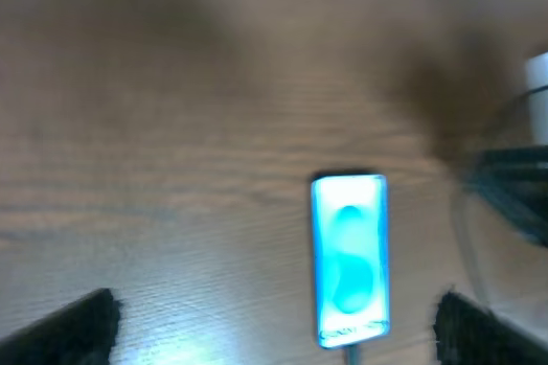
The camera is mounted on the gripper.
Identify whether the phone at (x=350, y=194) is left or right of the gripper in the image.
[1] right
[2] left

[1]

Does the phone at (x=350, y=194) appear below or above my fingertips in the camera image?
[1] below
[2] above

[2]

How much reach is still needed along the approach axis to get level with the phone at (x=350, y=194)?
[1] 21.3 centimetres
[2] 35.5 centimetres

[1]

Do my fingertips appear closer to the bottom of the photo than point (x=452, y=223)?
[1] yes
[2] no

[1]

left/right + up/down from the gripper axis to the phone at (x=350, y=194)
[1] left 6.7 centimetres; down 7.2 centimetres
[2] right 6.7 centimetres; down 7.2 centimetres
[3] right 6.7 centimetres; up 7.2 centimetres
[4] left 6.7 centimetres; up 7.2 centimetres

[2]

